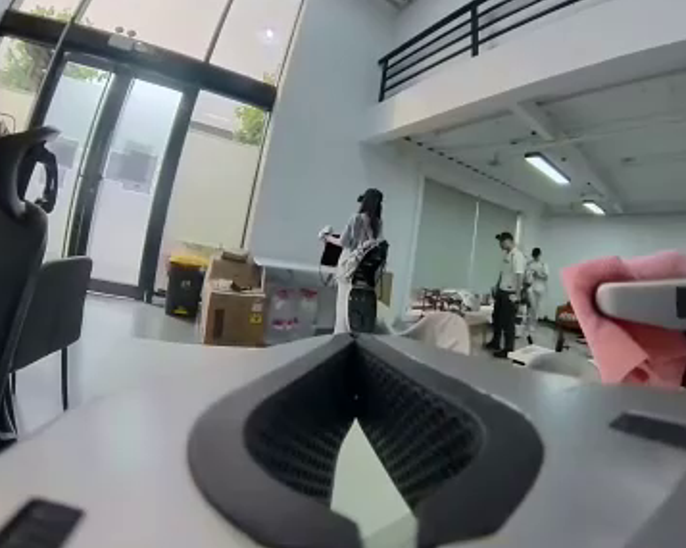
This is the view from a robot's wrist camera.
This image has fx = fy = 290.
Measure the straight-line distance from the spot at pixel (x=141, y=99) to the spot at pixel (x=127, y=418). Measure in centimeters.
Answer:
About 344.7 cm apart.
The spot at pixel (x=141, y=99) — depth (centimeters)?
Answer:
It's 240.8 cm away.
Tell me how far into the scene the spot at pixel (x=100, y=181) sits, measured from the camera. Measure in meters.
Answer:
Depth: 2.410 m.
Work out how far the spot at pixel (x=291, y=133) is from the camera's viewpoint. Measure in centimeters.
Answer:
307.8 cm.
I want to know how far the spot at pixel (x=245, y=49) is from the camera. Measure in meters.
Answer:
About 2.796 m from the camera.
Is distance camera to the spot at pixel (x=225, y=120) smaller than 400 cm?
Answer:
Yes
